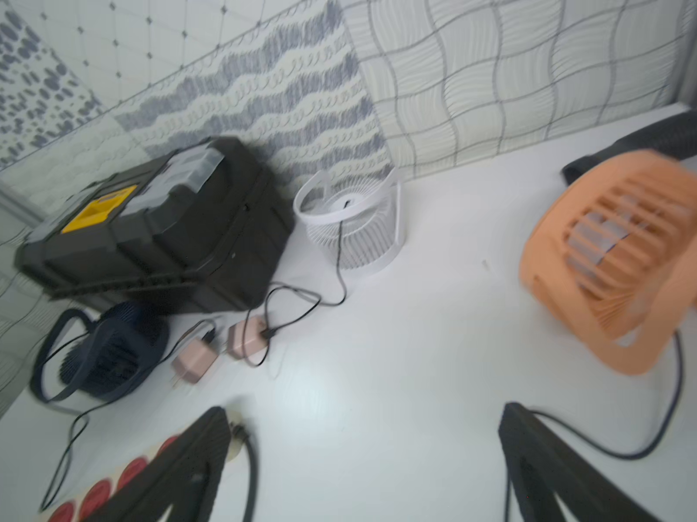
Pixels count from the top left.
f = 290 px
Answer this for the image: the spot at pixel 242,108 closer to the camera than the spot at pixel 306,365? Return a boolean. false
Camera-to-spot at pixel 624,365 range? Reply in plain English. It's about 16.6 centimetres away.
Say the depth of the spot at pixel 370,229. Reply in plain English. 37.4 centimetres from the camera.
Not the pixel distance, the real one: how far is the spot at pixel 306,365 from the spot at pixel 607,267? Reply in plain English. I get 30.4 centimetres.
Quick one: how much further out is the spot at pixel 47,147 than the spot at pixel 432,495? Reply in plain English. Looks like 34.8 centimetres.
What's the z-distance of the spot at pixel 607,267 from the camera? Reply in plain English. I'd say 19.2 centimetres.
